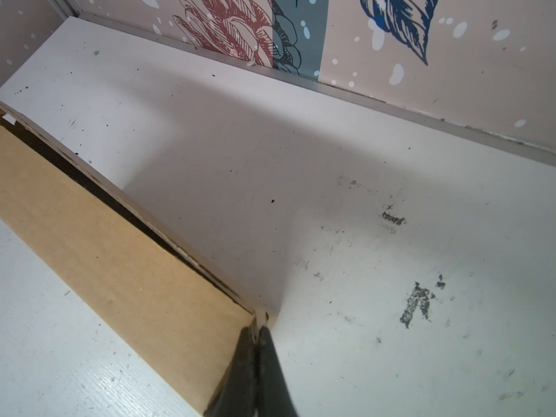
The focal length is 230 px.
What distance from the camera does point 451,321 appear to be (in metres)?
0.268

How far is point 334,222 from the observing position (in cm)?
30.8

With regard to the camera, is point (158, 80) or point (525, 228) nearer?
point (525, 228)

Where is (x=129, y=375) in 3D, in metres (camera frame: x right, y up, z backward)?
(-0.174, -0.181, -0.258)

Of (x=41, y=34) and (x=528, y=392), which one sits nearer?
(x=528, y=392)

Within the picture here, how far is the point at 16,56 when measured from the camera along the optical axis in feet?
1.562

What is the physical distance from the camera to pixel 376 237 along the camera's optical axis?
0.982 feet

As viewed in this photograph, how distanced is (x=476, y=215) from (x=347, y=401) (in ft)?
0.808

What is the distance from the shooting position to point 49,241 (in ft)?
0.479

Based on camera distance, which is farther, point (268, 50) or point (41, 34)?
point (41, 34)

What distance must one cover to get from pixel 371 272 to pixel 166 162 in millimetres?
319

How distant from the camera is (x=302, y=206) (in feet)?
1.038

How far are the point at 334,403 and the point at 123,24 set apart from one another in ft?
2.442

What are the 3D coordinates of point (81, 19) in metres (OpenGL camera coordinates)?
(-0.450, 0.404, -0.485)

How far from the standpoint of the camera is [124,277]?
0.136 meters

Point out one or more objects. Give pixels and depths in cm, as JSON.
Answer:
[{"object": "box", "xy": [85, 231], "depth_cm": 14.5}]

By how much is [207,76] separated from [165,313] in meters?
0.393

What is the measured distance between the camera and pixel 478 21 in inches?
10.74
